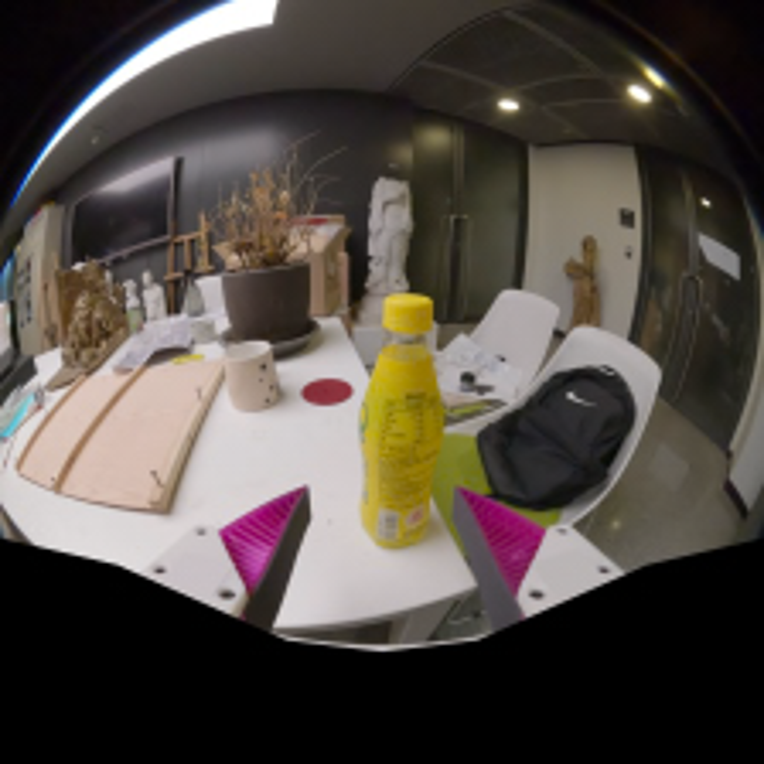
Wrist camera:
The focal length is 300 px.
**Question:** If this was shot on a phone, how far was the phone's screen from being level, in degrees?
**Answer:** 63 degrees

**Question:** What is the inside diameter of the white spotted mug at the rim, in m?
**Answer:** 0.080 m

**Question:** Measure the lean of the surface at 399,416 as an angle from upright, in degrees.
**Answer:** 16 degrees

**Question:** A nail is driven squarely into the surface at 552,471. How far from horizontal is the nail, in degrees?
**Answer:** 47 degrees

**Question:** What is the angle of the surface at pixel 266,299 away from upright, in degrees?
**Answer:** 4 degrees

